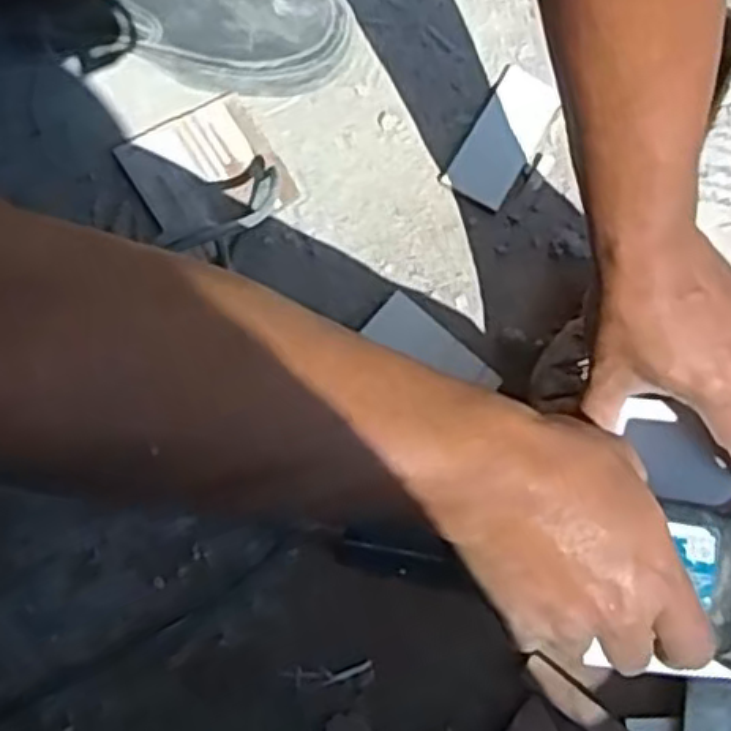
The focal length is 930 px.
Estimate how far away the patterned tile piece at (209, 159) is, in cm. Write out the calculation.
Edge pixels: (176, 115), (244, 229)
Physical span ≈ 8.9 cm
Span in the image = √((244 − 176)² + (229 − 115)²) = 133 px
Distance from the camera = focal length × physical span / span in the image = 930 × 8.9 / 133 = 62.2 cm
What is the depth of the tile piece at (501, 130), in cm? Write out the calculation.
Edge pixels: (540, 79), (468, 201)
Physical span ≈ 10.0 cm
Span in the image = √((540 − 468)² + (201 − 79)²) = 142 px
Distance from the camera = focal length × physical span / span in the image = 930 × 10.0 / 142 = 65.5 cm
